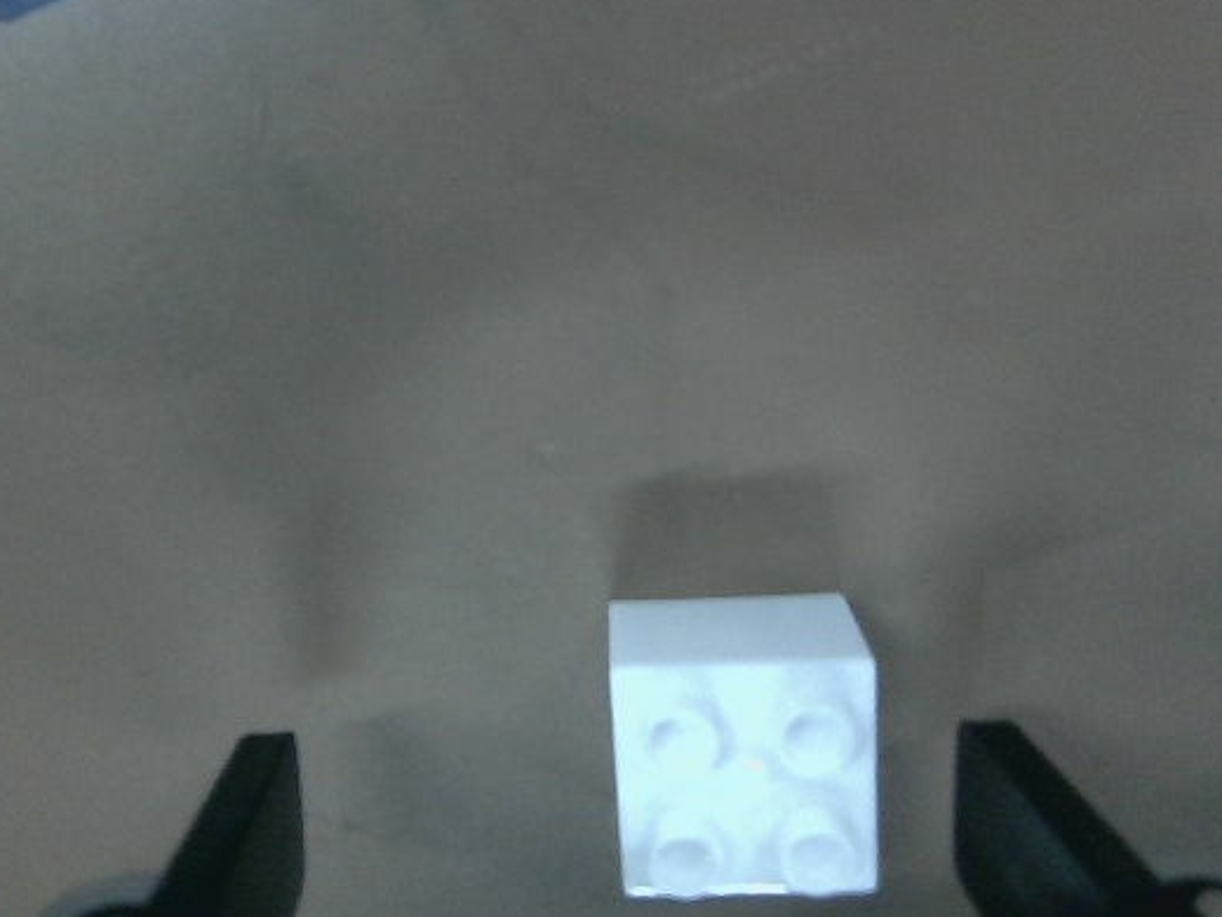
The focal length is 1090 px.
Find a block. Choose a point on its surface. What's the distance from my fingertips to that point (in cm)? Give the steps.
Where the fingertips would meet: pixel (621, 753), depth ≈ 16.0 cm
Block: pixel (743, 744), depth ≈ 13.2 cm
Forward = object depth - fingertip depth = 13.2 - 16.0 = -2.8 cm
Right of the fingertips ≈ 1.3 cm
Down from the fingertips ≈ -1.1 cm
Total distance = √(forward² + right² + down²) = √((-2.8)² + 1.3² + (-1.1)²) = 3.3 cm
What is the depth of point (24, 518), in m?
0.15
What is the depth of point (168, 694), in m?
0.16
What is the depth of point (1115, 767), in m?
0.15
